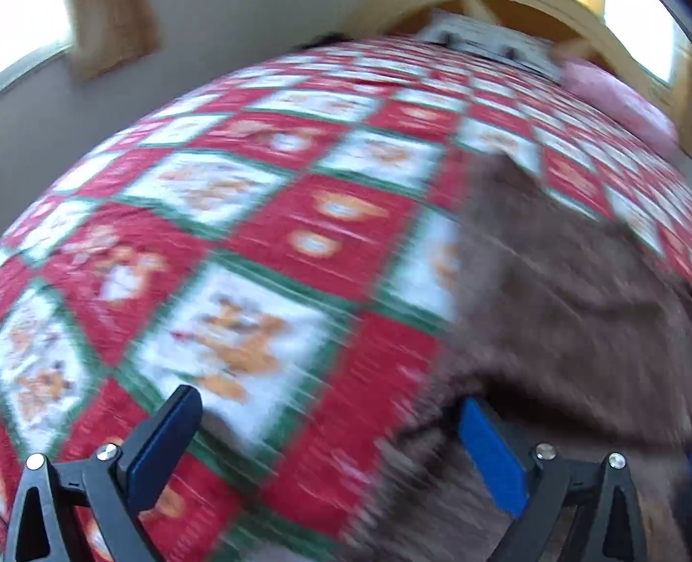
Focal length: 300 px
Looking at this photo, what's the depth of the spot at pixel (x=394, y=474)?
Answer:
8.7cm, roughly.
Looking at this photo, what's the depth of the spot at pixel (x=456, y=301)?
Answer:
13.1cm, roughly.
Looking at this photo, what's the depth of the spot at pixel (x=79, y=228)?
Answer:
18.2cm, roughly.
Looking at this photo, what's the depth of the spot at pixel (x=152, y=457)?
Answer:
6.1cm, roughly.
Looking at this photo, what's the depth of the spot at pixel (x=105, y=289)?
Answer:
14.0cm, roughly.
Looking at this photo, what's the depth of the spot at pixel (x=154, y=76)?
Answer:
85.2cm, roughly.
